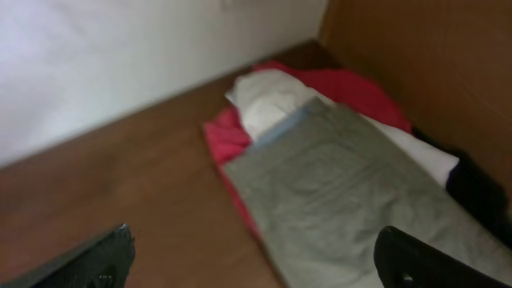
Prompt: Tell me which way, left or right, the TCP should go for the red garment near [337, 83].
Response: Right

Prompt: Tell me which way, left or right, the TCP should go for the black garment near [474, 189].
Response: Right

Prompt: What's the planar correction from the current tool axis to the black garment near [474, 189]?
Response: Right: 321 mm, down: 147 mm

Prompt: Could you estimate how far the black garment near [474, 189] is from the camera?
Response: 376 mm

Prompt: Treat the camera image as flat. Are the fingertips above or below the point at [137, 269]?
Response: Above

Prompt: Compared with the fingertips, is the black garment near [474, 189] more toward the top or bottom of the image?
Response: Top

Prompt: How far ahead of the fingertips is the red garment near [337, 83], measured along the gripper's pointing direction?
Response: 391 mm

